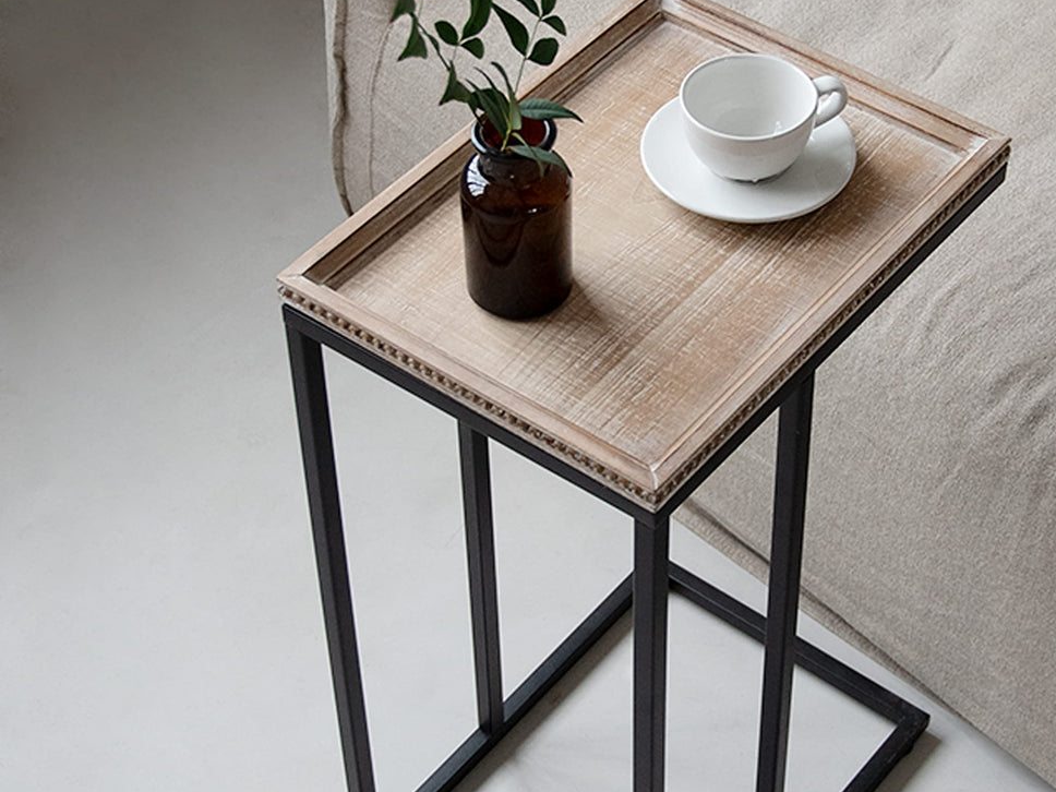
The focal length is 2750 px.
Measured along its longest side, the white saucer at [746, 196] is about 0.5 feet.
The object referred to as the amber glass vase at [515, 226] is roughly 0.4 feet long.
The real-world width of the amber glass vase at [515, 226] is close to 0.2 feet.
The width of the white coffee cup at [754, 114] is 0.3 feet.
